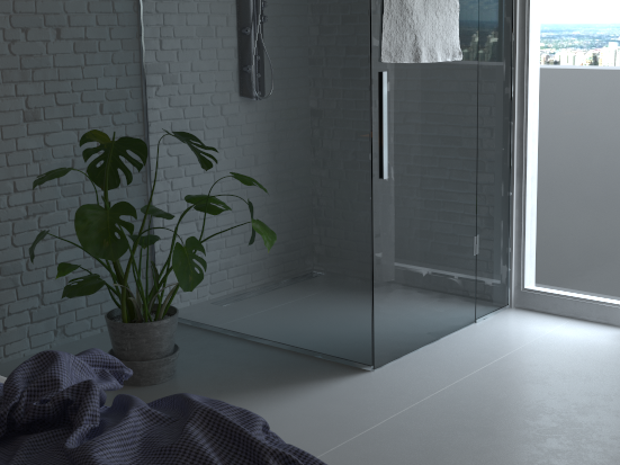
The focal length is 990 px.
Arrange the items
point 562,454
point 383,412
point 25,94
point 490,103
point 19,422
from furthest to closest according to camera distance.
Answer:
1. point 490,103
2. point 25,94
3. point 383,412
4. point 562,454
5. point 19,422

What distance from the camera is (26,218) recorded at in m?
4.51

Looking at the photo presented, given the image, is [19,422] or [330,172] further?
[330,172]

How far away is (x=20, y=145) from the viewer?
4.44 metres

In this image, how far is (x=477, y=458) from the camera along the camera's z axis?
339 cm

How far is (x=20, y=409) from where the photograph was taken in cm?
237

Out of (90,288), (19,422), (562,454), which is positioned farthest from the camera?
(90,288)

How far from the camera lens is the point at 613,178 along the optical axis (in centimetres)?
472

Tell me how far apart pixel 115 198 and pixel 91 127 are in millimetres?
374

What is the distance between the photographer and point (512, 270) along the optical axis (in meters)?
5.09

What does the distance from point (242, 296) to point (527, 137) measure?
1.62 metres

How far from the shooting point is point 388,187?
4.19 metres

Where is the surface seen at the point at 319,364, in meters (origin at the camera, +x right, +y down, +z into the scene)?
(0.04, 0.58, 4.38)

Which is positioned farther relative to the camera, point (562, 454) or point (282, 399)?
point (282, 399)

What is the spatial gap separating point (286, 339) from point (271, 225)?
1.73ft

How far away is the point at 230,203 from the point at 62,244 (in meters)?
0.80

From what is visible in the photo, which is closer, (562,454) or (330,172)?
(562,454)

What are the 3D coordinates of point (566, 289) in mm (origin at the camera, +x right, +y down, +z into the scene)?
(1302, 291, 4997)

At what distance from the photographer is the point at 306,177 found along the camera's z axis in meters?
4.33

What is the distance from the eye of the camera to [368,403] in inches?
154

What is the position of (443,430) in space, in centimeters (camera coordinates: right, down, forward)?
(49, 72, 363)

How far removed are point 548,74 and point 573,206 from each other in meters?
0.66

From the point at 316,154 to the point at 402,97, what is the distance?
17.3 inches
